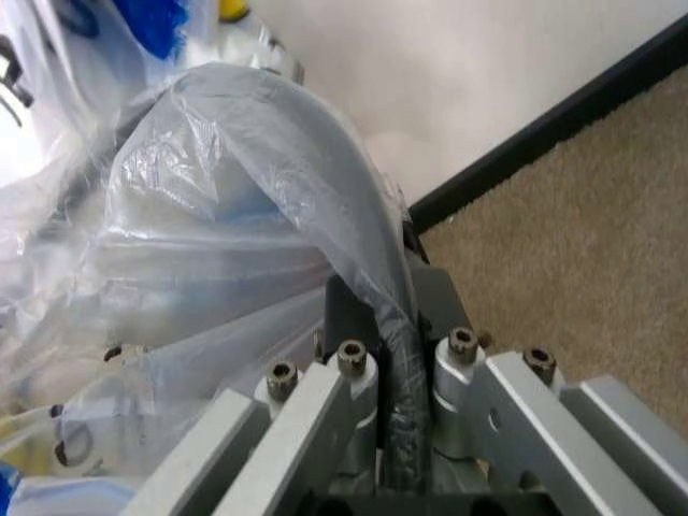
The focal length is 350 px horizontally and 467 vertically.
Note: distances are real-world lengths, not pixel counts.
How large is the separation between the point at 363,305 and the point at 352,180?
2.9 cm

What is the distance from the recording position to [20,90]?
257 mm

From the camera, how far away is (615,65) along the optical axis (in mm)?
381

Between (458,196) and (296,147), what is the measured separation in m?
0.415

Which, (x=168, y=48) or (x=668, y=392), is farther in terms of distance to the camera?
(x=668, y=392)

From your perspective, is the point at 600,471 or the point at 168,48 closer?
the point at 600,471

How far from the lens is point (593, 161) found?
1.346 ft

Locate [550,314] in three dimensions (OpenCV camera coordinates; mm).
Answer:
(241, 45, 394)

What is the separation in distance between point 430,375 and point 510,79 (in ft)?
1.219

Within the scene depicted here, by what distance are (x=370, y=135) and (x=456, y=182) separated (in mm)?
137

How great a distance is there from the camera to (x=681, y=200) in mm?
353

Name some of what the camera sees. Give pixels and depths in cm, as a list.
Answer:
- garbage bag (270,161): 11.0 cm

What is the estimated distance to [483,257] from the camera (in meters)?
0.461

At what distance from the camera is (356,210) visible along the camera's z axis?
4.13 inches

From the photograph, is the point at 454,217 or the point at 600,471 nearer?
the point at 600,471

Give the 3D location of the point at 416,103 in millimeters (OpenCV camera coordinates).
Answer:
(86, -132, 388)

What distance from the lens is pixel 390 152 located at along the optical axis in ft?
1.414

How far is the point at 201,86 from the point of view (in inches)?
4.91
